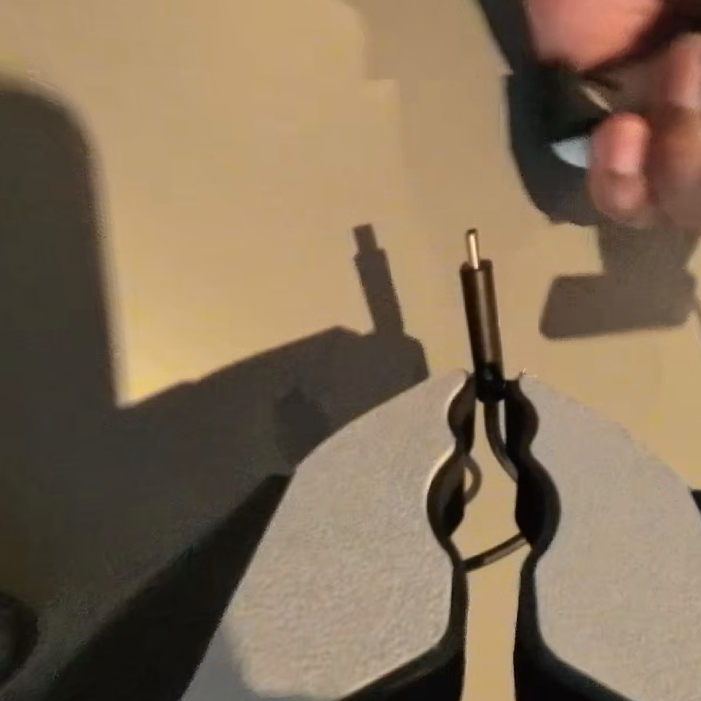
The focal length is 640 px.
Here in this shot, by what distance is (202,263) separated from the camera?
0.552ft

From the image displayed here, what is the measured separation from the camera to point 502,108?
203mm

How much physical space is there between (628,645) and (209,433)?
4.75 inches

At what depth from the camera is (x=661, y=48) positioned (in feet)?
0.57

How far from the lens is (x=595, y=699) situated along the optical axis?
5.9cm

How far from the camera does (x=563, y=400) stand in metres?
0.11

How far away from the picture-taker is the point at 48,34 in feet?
0.52

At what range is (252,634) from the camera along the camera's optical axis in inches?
2.87

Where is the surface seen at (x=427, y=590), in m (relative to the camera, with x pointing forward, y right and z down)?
(0.075, 0.010, 0.029)

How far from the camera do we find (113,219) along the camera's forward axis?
0.16 metres

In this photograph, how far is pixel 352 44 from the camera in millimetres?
185

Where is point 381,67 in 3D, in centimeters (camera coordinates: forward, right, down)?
(18.8, 1.1, -7.7)

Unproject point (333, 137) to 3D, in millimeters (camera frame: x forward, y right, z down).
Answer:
(182, -2, -55)
